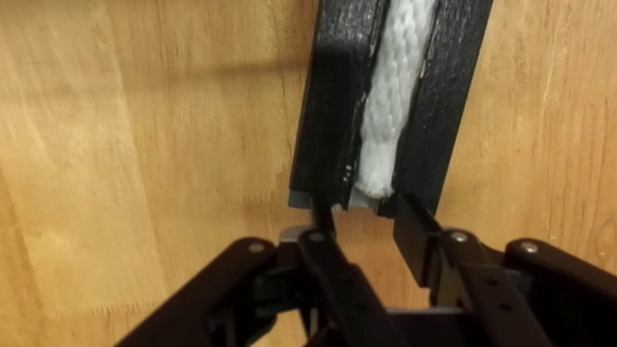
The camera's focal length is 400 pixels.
Tell me if point (232, 190) is nearer to the camera than 5.1 in.
a. No
b. Yes
=> a. No
Tell me if the platform seen at (338, 98) is nearer to the camera than 5 in.
a. Yes
b. No
=> b. No
Tell me if point (19, 195) is nearer to the camera than 4.6 in.
a. Yes
b. No
=> b. No
Tell me if point (556, 81) is nearer to the camera than 20 in.
a. No
b. Yes
=> b. Yes
Tell me if point (475, 38) is nearer to the camera than 3 in.
a. No
b. Yes
=> a. No
Tell me if point (69, 255) is nearer to the camera than 19 in.
a. No
b. Yes
=> b. Yes
How far back from the lens is point (9, 94)?
a. 8.4 in
b. 3.2 in
c. 13.6 in
d. 5.2 in
=> a. 8.4 in
